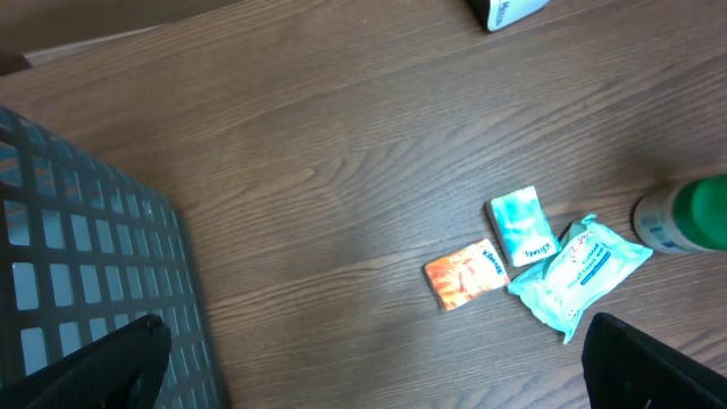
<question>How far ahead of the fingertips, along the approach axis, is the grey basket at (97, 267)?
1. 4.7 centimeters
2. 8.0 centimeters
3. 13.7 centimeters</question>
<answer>3.</answer>
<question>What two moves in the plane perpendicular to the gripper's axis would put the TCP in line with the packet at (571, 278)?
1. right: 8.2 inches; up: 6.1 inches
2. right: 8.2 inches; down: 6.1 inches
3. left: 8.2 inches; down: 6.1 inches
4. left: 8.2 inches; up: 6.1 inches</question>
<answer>2.</answer>
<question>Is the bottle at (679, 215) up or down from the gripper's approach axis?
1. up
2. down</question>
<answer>2.</answer>
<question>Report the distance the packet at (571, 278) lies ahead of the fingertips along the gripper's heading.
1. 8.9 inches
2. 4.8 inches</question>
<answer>1.</answer>
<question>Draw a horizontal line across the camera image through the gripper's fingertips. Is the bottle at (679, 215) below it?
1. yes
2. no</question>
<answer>2.</answer>
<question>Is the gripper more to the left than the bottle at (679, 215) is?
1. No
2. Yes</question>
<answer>2.</answer>
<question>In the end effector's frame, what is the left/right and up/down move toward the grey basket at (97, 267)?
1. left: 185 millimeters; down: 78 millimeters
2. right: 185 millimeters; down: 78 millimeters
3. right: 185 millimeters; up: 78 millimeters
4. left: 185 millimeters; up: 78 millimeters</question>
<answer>1.</answer>
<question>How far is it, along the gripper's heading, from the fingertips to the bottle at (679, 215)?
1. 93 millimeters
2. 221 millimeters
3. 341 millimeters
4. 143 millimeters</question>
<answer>2.</answer>
